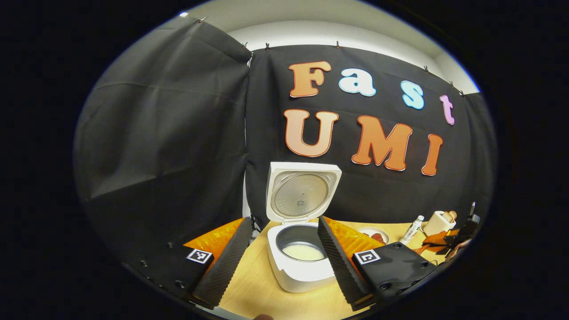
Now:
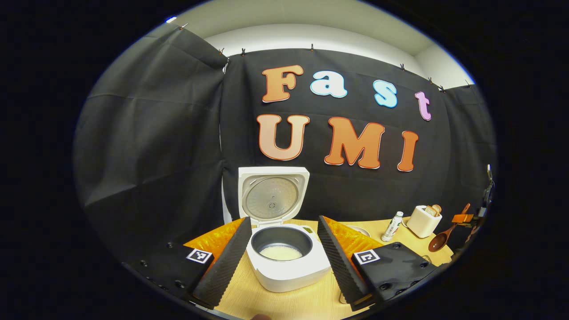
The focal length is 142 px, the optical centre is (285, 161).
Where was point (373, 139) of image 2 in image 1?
[401, 140]
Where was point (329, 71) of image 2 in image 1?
[357, 69]
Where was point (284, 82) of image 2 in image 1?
[312, 78]
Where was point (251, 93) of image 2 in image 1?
[277, 87]
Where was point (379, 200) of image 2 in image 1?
[401, 203]
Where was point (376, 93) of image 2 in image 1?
[404, 94]
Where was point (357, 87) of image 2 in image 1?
[385, 87]
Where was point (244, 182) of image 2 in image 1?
[276, 177]
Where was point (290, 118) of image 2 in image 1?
[318, 114]
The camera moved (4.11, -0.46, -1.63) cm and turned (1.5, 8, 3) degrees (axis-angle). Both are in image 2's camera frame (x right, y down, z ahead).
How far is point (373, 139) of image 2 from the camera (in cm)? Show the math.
Match in image 1: (401, 140)
Lens distortion: too large to triangulate
Estimated depth: about 72.2 cm
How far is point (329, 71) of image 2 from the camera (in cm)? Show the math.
Match in image 1: (357, 69)
Lens distortion: too large to triangulate
Estimated depth: about 72.4 cm
